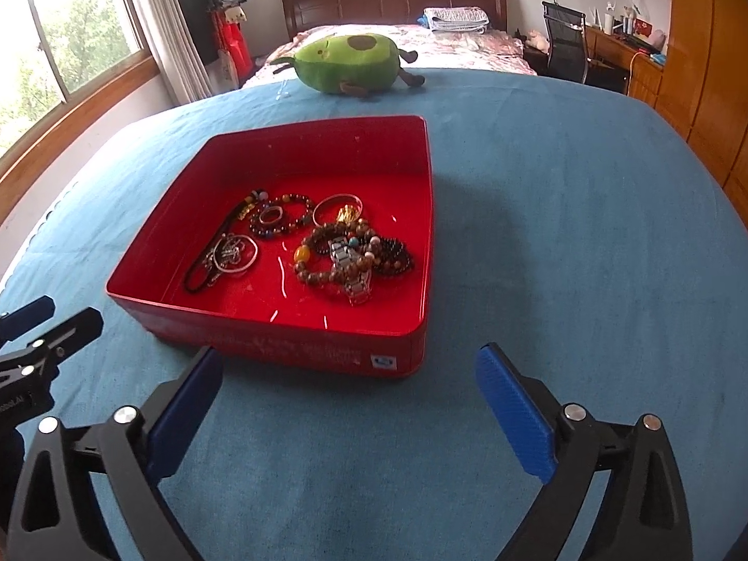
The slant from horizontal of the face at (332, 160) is 84 degrees.
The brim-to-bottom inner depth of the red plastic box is 3 inches.
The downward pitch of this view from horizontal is 55 degrees.
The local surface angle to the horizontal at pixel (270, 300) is 1 degree.
